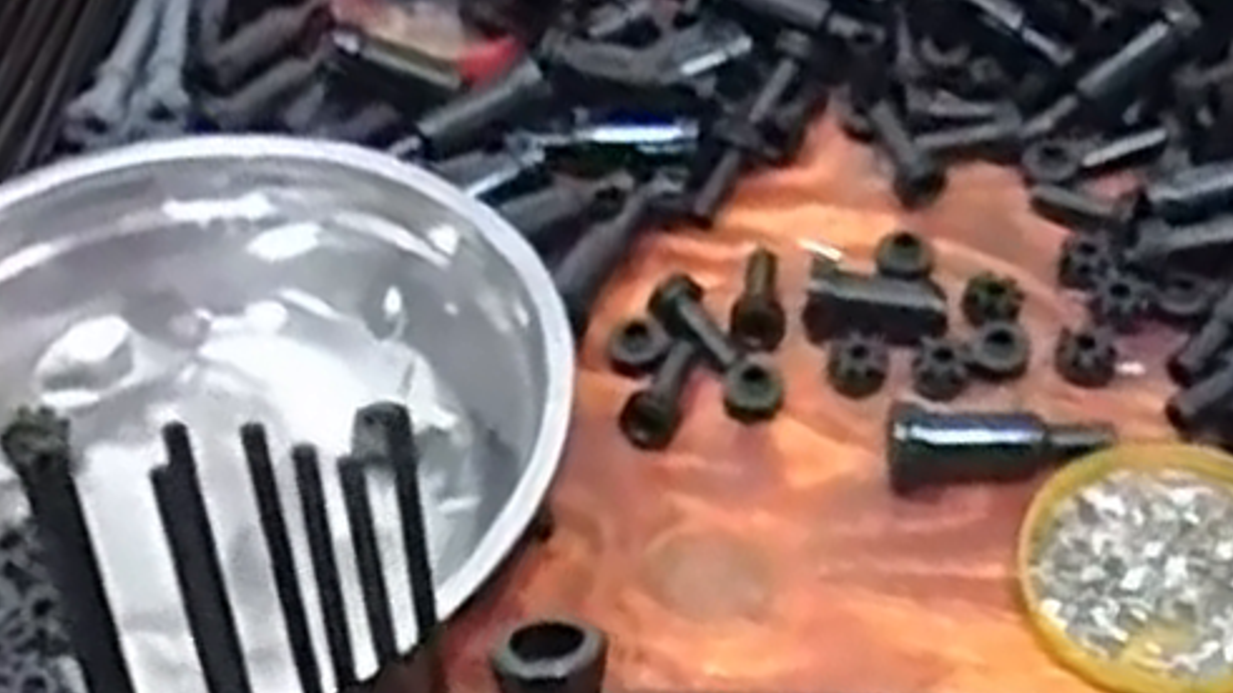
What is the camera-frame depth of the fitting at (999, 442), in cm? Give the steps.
Edge pixels: (886, 443), (1112, 443)
True span across the line of sight ≈ 6.7 cm
Span in pixels = 1112 − 886 = 226 px
Focal length ≈ 1890 px
Depth = focal length × true span / span in pixels = 1890 × 6.7 / 226 = 56.0 cm
